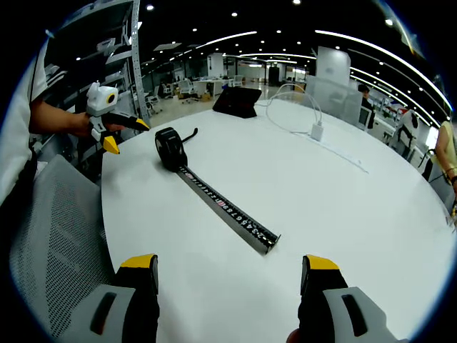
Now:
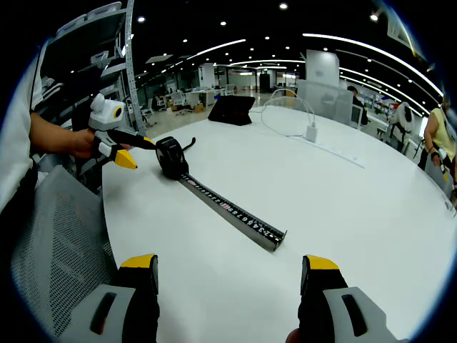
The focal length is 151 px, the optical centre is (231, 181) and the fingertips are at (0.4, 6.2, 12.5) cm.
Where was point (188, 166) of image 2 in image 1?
[186, 158]
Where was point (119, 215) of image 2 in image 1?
[116, 205]
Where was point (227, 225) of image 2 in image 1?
[221, 223]
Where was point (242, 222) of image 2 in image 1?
[236, 221]
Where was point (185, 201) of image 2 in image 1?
[181, 195]
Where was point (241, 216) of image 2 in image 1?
[236, 215]
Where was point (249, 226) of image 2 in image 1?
[243, 226]
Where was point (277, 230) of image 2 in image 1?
[271, 233]
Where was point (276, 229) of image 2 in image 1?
[270, 232]
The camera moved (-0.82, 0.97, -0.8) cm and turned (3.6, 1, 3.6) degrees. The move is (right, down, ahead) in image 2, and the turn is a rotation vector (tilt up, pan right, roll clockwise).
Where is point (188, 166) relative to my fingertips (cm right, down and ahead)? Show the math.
Match in image 1: (186, 158)
Lens distortion: small
Without the rotation = (186, 158) rotated by (-3.6, -1, -3.6) degrees = (182, 170)
Disparity in x = 182 - 188 = -6 px, too small to triangulate
Depth ≈ 31.8 cm
Right of the camera ≈ -9.3 cm
Down from the camera ≈ -3.2 cm
Offset = (right, down, depth) - fingertips = (-9.3, -3.2, 31.8) - (0.4, 6.2, 12.5) = (-9.7, -9.4, 19.3) cm
Between the fingers? no
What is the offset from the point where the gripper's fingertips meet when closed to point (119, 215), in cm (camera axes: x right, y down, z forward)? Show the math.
Match in image 1: (116, 205)
Lens distortion: too large to triangulate
Depth ≈ 23.6 cm
Right of the camera ≈ -22.3 cm
Down from the camera ≈ 6.9 cm
Offset = (right, down, depth) - fingertips = (-22.3, 6.9, 23.6) - (0.4, 6.2, 12.5) = (-22.7, 0.7, 11.1) cm
Between the fingers? no
